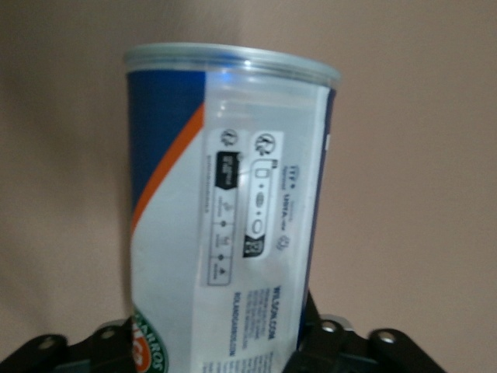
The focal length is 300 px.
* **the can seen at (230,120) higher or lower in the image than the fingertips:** higher
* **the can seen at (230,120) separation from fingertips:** 110mm
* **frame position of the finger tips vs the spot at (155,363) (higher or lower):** higher
